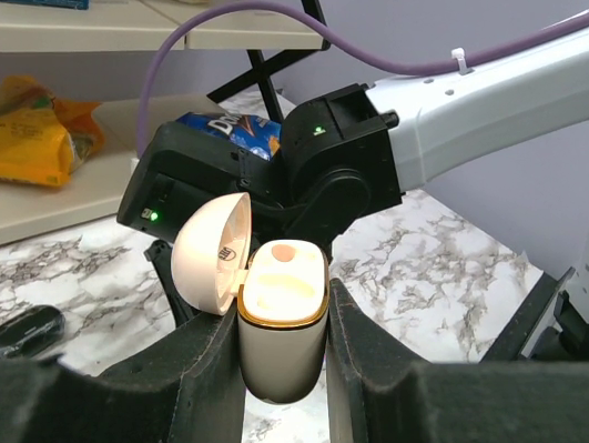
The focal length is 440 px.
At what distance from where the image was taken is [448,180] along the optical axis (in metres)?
0.86

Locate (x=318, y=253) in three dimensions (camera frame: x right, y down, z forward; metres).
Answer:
(0.007, 0.010, 0.128)

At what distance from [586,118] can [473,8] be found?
1.900ft

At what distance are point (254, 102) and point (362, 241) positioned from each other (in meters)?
0.45

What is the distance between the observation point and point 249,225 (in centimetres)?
13.4

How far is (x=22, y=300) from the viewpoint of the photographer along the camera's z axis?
0.43 m

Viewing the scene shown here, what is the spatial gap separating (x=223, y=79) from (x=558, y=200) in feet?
2.21

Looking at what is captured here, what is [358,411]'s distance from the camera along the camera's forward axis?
0.05 metres

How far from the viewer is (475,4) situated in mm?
738

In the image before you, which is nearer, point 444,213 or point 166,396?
point 166,396

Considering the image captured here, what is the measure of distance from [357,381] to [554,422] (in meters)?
0.03

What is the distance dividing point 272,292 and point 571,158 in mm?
769

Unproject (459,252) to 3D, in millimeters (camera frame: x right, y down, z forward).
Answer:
(275, 52, 714)

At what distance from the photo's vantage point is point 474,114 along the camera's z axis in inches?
9.95

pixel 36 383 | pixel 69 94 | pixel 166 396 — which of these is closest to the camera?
pixel 36 383

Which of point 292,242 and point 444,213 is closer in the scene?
point 292,242

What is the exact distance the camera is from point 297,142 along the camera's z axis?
26.6 cm

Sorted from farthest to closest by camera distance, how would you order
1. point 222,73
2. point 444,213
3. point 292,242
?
point 222,73
point 444,213
point 292,242

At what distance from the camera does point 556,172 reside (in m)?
0.73

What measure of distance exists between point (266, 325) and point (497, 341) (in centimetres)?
56.5

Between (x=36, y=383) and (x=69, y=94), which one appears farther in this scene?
(x=69, y=94)

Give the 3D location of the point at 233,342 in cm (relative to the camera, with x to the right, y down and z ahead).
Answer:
(-1.5, 3.0, 10.7)

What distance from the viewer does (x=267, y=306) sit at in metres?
0.10
